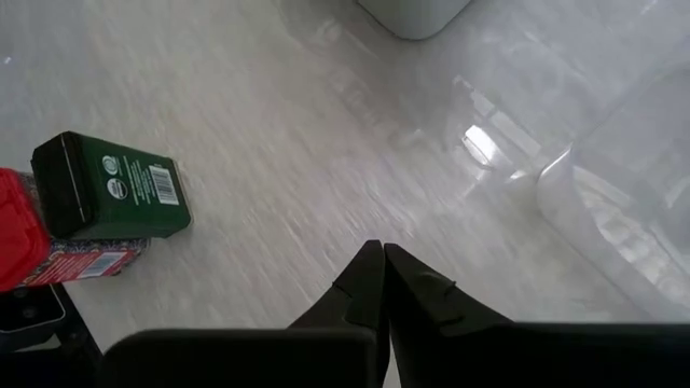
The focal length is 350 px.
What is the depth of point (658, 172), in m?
0.195
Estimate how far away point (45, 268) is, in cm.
20.7
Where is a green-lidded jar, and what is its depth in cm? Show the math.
Location: (109, 184)
Edges: (111, 142), (111, 238)
Size in pixels = 238 - 142 = 96 px
Actual size: about 6.0 cm
Depth = focal length * actual size / size in pixels = 350 * 6.0 / 96 = 21.9 cm
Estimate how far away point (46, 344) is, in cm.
26.6
